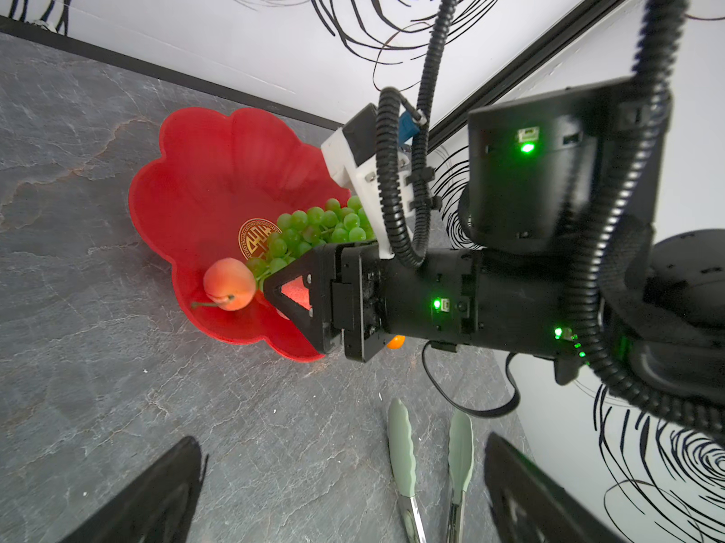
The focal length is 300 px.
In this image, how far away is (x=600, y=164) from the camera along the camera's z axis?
0.13 metres

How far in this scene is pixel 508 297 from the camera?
161mm

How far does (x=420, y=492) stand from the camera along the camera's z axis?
0.37 metres

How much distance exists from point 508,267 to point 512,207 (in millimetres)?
37

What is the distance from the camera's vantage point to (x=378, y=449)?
34.9cm

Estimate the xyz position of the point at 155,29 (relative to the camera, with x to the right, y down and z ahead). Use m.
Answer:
(-0.223, -0.243, 0.316)

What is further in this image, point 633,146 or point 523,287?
point 523,287

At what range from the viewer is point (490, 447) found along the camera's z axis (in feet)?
0.30

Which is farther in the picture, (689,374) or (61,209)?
(61,209)

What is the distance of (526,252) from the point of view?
0.15 metres

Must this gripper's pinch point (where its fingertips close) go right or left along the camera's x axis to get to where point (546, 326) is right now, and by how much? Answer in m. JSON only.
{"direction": "right", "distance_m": 0.097}

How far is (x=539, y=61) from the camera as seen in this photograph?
0.56 meters

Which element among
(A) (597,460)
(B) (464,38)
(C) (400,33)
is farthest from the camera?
(A) (597,460)

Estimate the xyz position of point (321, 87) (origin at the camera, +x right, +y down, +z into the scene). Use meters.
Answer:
(-0.064, -0.267, 0.471)

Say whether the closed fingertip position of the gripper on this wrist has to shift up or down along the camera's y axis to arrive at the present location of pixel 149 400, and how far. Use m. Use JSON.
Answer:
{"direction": "down", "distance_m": 0.039}

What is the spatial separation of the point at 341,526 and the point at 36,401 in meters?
0.26

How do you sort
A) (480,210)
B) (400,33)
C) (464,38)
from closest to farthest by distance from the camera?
1. (480,210)
2. (400,33)
3. (464,38)

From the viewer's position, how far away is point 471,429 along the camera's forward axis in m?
0.42

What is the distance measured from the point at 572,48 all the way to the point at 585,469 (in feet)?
2.33

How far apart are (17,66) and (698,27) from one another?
31.49 inches

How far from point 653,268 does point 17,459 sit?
359 millimetres

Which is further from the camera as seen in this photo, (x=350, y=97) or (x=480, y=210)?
(x=350, y=97)

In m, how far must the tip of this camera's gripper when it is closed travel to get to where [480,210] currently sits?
0.12

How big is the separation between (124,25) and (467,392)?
2.071ft

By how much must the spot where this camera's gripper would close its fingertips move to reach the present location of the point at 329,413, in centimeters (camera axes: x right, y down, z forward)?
(-3.0, 9.0, 22.7)

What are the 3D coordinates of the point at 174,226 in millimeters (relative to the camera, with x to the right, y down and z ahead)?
(-161, -36, 250)

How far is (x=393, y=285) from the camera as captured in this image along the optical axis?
18.9cm
